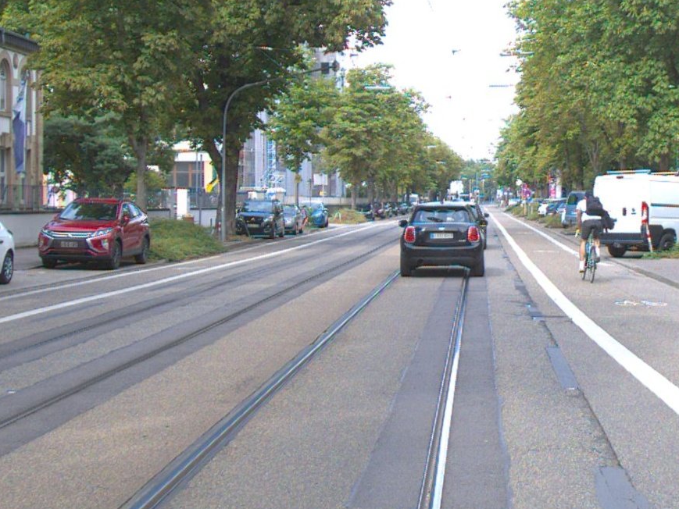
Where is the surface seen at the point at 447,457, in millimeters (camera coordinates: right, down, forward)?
(657, 1171, 7686)

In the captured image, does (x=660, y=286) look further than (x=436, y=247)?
No

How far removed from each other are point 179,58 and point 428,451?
104 feet

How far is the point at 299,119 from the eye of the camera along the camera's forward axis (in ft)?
215

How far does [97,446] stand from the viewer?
27.0ft

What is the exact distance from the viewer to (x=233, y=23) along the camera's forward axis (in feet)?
141

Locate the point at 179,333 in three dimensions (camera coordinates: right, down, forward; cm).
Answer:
(-186, 88, 1498)

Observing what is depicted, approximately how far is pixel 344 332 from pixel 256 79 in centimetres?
3384

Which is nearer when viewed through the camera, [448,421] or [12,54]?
[448,421]

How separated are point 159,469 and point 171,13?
2955 cm

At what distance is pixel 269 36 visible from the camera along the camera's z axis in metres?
45.4

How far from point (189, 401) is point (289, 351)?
3.19 meters

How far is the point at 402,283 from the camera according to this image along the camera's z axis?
2341 cm

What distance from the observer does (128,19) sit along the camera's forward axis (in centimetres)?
3455

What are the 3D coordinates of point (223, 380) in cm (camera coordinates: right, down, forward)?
(-99, 103, 1102)

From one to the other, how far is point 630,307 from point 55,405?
10.5m

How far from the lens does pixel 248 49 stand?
157 feet

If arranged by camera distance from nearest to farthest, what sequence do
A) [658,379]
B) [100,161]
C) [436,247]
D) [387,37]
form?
1. [658,379]
2. [436,247]
3. [387,37]
4. [100,161]

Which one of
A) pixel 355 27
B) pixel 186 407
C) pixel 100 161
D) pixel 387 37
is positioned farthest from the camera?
pixel 100 161

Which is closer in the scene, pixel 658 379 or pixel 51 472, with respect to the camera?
pixel 51 472

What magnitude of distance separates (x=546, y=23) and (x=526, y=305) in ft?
135

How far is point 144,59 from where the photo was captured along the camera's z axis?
35266 millimetres

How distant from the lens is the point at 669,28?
140ft
